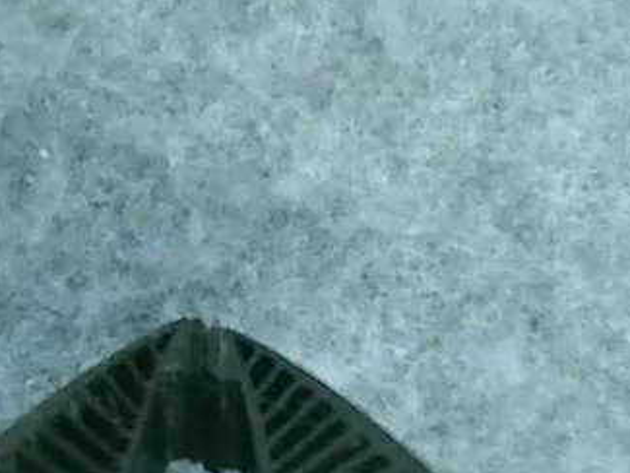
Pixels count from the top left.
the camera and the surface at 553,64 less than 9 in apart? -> yes
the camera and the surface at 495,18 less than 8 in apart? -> yes
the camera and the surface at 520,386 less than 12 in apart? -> yes
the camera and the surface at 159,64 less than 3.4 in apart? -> no
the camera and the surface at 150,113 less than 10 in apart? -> yes
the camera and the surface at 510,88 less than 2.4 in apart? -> no
